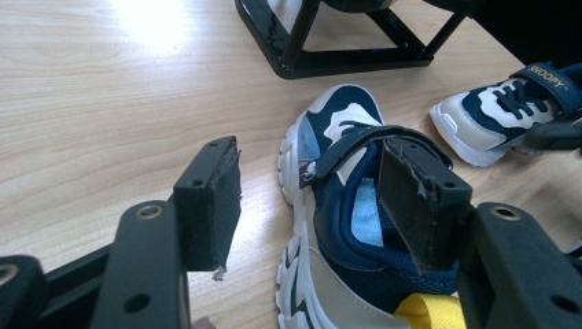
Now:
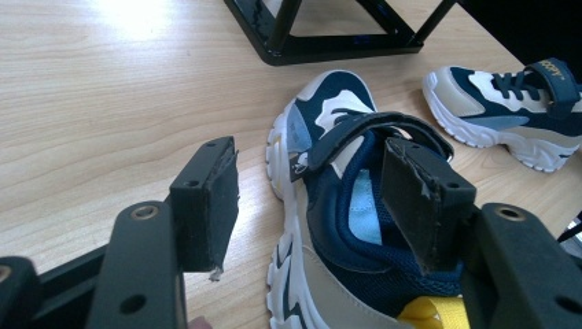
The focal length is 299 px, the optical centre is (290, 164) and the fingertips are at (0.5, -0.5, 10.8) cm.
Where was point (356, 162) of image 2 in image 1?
[358, 171]
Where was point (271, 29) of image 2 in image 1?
[285, 44]
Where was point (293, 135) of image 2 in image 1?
[303, 145]
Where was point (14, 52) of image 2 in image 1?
[55, 69]
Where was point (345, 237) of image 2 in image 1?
[347, 239]
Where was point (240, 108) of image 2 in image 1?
[255, 120]
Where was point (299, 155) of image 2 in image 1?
[308, 164]
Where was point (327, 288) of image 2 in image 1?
[330, 286]
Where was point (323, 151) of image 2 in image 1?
[330, 160]
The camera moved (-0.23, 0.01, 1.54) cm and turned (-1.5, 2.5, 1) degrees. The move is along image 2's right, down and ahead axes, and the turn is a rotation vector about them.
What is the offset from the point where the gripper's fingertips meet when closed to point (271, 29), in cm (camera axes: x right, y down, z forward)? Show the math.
Same point in image 1: (285, 44)
Lens distortion: small
With the camera's turn undone = (285, 44) rotated by (1.5, -2.5, -1) degrees = (270, 35)
Shift in y = 35 - 29 = 6 px, too small to triangulate
Depth ~ 31.0 cm
Right of the camera ~ -2.1 cm
Down from the camera ~ -14.1 cm
From the fingertips = (right, down, depth) - fingertips = (-2.1, -14.1, 31.0) - (0.5, -0.5, 10.8) = (-2.6, -13.6, 20.2) cm
Between the fingers? no
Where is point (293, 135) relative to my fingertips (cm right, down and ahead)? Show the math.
Same point in image 1: (303, 145)
Lens distortion: small
With the camera's turn undone = (303, 145) rotated by (1.5, -2.5, -1) degrees = (290, 137)
Shift in x = 290 - 293 = -3 px, too small to triangulate
Depth ~ 21.0 cm
Right of the camera = (x - centre x) * depth / focal length = (293 - 290) * 21.0 / 299 = 0.2 cm
Down from the camera = (y - centre y) * depth / focal length = (135 - 164) * 21.0 / 299 = -2.0 cm
From the fingertips = (right, down, depth) - fingertips = (0.2, -2.0, 21.0) - (0.5, -0.5, 10.8) = (-0.3, -1.5, 10.2) cm
Between the fingers? no
